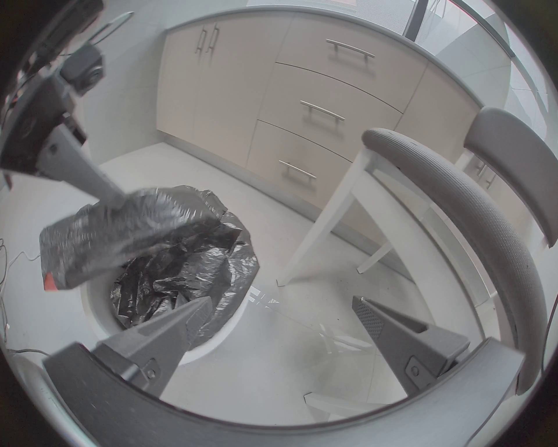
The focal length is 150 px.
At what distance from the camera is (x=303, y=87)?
0.387 metres

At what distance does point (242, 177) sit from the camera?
2.538ft

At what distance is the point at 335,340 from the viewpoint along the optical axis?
36.3 cm

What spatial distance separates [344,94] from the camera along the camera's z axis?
35.2 cm

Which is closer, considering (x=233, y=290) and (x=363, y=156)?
(x=233, y=290)

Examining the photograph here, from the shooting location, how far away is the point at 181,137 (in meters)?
0.705

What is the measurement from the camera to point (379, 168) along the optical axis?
0.189 meters

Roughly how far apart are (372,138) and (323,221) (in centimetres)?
15.8

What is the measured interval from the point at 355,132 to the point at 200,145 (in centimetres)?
72.4

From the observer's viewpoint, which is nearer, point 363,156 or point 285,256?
point 363,156

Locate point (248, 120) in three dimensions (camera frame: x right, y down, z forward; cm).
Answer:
(-12.4, -41.3, 52.7)

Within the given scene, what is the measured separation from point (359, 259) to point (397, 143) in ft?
2.088

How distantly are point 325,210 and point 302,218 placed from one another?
0.461 meters

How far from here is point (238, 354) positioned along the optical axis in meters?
0.277

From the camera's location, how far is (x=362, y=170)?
19.2 cm

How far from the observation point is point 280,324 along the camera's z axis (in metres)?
0.361

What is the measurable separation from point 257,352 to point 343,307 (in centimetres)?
31.6

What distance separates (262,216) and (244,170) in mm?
280

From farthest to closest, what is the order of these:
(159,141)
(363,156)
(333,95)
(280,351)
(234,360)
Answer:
(159,141), (333,95), (280,351), (234,360), (363,156)

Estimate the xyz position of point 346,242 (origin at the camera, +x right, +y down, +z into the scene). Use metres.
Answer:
(0.335, 0.093, 0.706)

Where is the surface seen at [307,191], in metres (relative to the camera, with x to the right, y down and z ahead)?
(0.116, -0.129, 0.605)

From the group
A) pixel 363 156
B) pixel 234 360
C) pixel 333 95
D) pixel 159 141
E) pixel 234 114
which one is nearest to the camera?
pixel 363 156

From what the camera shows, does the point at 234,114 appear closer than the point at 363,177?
No
